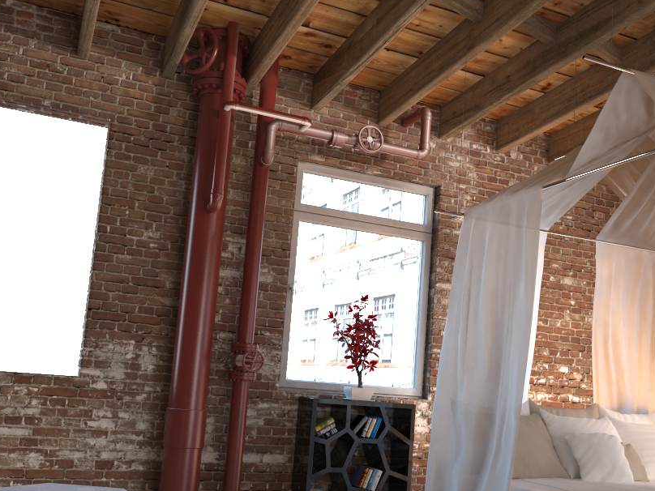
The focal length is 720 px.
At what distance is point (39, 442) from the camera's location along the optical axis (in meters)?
4.62

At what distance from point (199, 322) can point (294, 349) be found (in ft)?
3.09

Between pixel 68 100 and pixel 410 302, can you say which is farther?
pixel 410 302

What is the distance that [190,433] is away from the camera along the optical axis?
185 inches

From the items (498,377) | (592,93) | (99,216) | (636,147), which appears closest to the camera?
(498,377)

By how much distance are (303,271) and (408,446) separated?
1564mm

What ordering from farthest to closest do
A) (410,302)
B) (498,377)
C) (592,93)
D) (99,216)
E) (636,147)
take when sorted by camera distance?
(410,302) > (592,93) > (99,216) > (636,147) > (498,377)

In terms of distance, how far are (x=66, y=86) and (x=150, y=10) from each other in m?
0.77

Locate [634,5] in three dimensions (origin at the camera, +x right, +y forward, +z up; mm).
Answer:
(1783, 4238, 1398)

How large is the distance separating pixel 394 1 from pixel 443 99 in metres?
1.66

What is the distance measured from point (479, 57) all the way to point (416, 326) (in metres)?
2.17

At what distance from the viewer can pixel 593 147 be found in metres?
3.93

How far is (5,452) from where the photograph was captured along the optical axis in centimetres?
454

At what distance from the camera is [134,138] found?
5163mm

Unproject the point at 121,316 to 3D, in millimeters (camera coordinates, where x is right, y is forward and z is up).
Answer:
(-1424, 4940, -492)

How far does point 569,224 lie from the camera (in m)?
6.59

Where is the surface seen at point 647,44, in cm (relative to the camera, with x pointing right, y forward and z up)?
(216, 489, 135)

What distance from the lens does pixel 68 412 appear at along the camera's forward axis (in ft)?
15.5

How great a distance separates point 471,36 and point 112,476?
3.77 m

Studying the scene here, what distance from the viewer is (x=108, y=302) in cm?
492

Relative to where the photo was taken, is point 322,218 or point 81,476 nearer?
point 81,476

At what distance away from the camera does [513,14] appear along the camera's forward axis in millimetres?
4337

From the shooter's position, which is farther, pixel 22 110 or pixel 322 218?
pixel 322 218
